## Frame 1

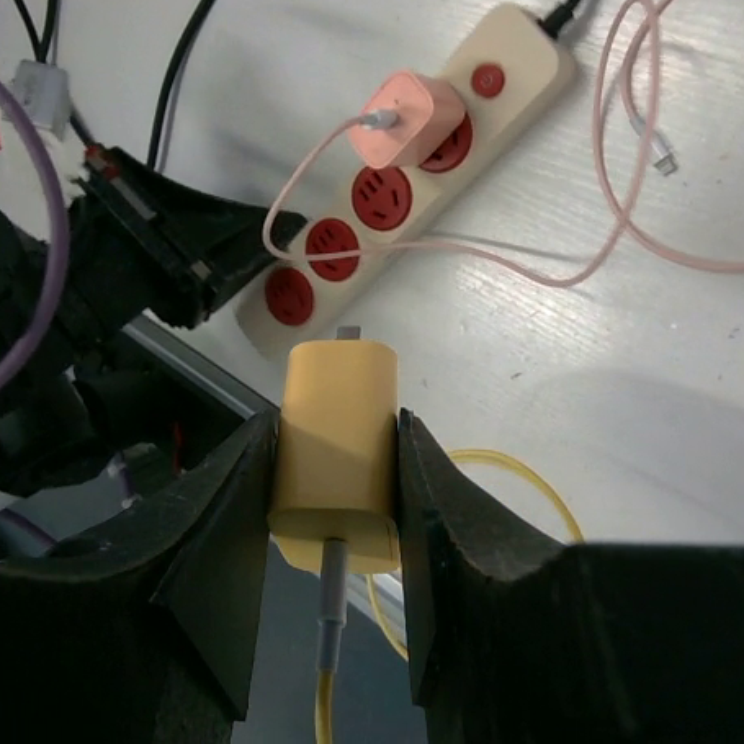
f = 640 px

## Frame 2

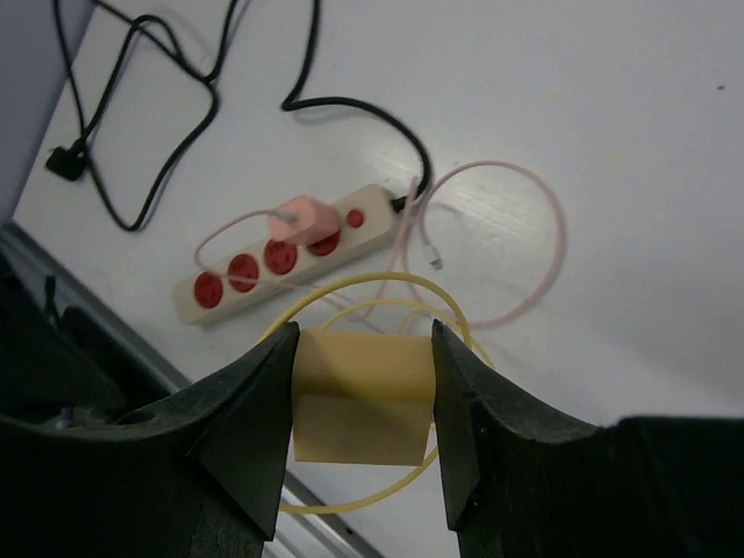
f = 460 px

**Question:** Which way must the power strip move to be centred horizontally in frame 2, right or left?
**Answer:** Right

